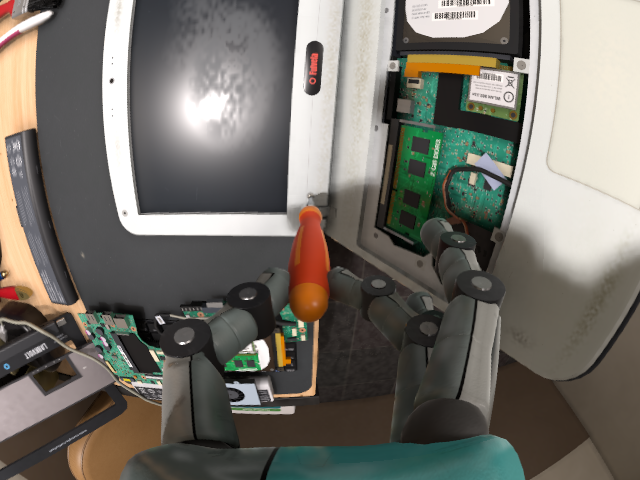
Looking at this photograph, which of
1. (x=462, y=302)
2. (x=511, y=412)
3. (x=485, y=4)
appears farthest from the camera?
(x=511, y=412)

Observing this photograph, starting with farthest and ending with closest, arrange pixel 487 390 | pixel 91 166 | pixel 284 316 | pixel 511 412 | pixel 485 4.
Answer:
pixel 511 412 → pixel 284 316 → pixel 91 166 → pixel 485 4 → pixel 487 390

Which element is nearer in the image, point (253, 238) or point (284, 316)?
point (253, 238)

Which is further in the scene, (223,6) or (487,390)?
(223,6)

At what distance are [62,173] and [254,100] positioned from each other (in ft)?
0.655

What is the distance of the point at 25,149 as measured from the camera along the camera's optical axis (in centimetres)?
15.3

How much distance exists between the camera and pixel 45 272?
0.688 feet

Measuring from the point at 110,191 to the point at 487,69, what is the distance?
0.948 ft

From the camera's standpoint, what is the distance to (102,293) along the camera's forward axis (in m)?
0.248

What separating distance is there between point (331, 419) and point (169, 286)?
5.492 ft

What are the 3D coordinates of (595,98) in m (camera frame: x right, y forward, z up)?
(0.110, 0.065, 0.056)

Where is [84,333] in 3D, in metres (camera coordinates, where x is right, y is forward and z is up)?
(-0.315, 0.275, -0.125)

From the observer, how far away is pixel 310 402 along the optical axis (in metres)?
0.374

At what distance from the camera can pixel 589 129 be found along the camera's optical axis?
0.234ft

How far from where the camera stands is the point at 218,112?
183mm

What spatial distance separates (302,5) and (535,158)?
174mm

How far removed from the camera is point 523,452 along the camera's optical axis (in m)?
1.128

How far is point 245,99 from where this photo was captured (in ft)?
0.597

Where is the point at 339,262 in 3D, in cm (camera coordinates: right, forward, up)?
(8.0, 115.9, -9.2)

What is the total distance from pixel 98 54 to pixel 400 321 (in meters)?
0.281

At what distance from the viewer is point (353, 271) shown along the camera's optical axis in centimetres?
118.8

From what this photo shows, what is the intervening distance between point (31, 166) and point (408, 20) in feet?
1.095

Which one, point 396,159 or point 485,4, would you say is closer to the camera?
point 485,4
